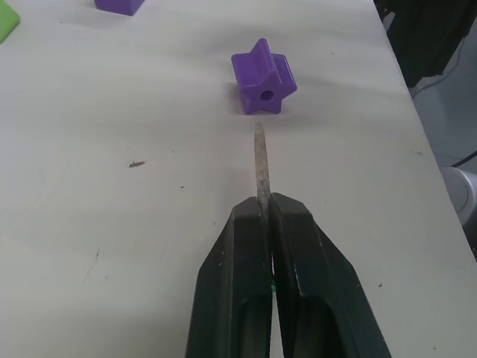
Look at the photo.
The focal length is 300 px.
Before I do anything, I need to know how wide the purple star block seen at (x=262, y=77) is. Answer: 3.1 centimeters
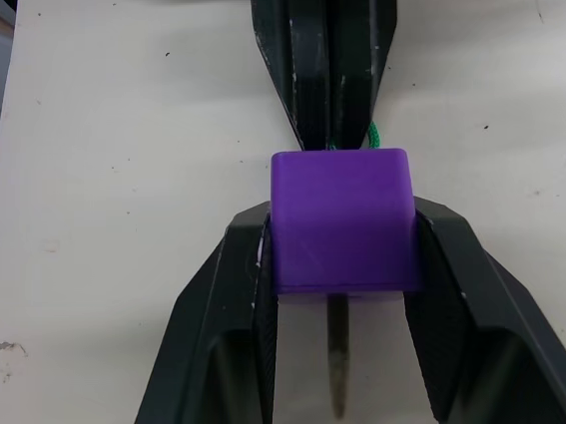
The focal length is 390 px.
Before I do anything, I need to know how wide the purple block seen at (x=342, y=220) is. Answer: 2.9 centimeters
